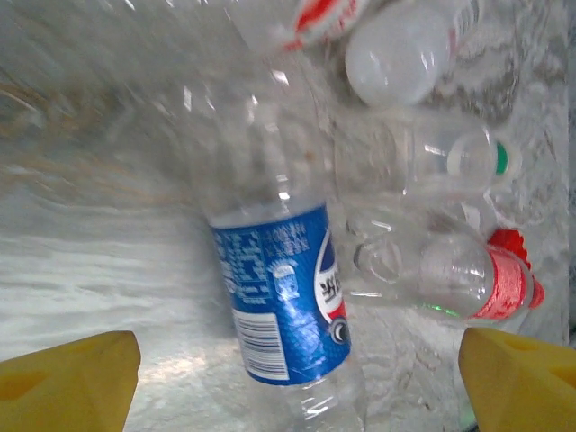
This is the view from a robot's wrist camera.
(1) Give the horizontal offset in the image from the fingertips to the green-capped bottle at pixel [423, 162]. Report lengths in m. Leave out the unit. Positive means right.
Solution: 0.080
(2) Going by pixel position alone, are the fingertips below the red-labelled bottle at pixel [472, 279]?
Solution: Yes.
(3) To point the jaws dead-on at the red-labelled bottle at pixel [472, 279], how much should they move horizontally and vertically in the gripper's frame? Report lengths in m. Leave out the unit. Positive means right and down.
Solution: [0.118, 0.068]
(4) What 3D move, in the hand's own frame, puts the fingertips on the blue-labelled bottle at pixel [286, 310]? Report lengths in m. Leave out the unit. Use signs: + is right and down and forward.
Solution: [-0.004, 0.030, 0.050]
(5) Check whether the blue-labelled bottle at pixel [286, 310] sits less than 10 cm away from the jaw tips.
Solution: Yes.
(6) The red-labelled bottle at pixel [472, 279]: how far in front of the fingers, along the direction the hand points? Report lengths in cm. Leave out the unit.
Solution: 12.7
